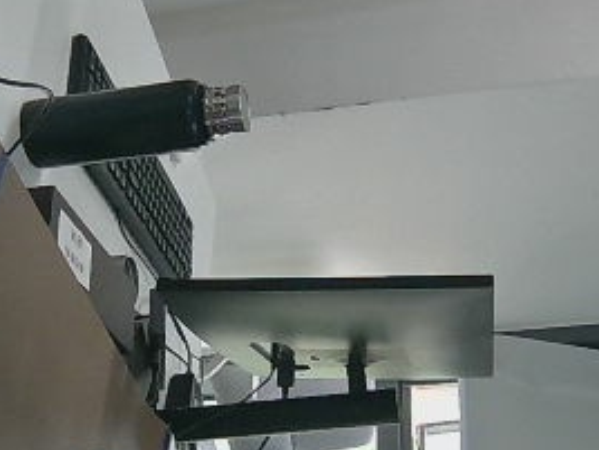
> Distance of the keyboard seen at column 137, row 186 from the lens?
Around 132.8 centimetres.
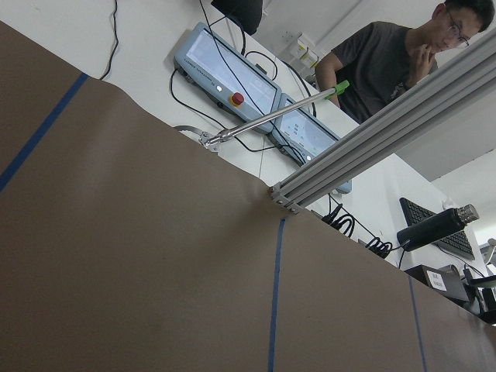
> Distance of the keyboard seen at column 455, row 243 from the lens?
Around 135.5 centimetres.
